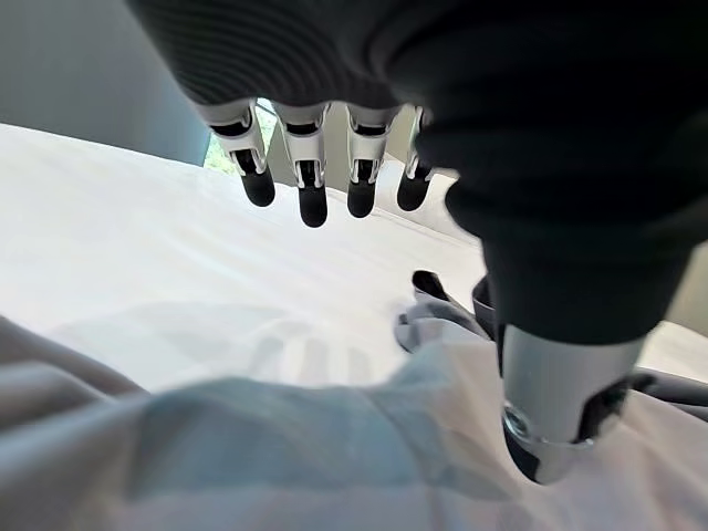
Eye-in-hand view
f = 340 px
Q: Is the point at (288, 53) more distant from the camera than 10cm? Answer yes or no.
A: No
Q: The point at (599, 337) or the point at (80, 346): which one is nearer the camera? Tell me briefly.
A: The point at (599, 337), by the look of it.
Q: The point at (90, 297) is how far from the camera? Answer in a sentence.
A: I'd say 23.4cm.
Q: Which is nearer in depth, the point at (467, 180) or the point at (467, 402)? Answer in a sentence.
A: It's the point at (467, 180).
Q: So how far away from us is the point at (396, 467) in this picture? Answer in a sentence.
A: The point at (396, 467) sits about 16.2cm away.
